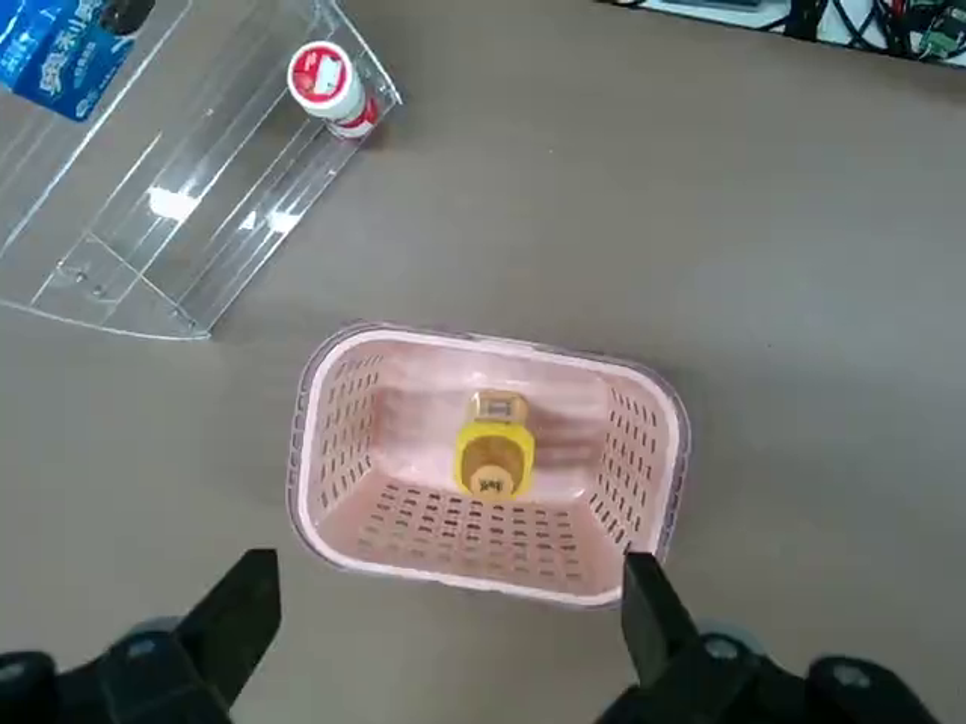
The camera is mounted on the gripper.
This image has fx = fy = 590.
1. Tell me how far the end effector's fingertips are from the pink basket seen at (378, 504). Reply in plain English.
Distance from the fingertips to the pink basket seen at (378, 504): 42.3 centimeters.
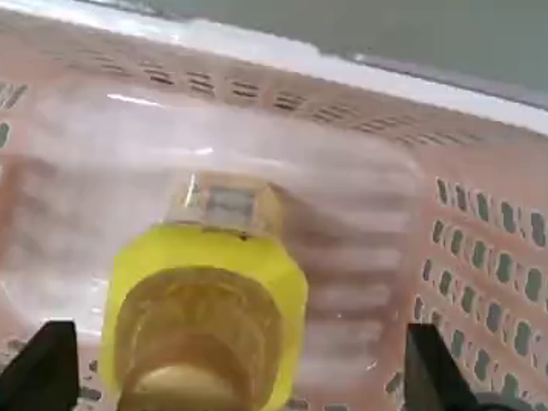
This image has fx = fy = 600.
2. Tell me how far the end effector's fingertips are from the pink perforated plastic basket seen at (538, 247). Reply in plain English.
Distance from the fingertips to the pink perforated plastic basket seen at (538, 247): 13.6 centimeters.
